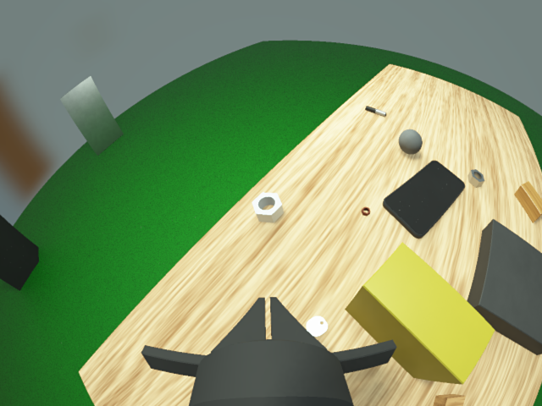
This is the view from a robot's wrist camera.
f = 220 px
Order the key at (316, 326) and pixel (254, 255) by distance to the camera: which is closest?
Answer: key at (316, 326)
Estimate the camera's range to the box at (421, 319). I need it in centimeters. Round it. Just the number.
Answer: 10
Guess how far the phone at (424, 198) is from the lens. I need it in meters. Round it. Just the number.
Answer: 0.23
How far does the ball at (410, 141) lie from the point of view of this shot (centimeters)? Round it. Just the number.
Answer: 26
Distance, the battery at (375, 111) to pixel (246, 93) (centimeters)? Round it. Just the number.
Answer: 229
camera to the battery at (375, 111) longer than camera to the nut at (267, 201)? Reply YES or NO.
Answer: YES
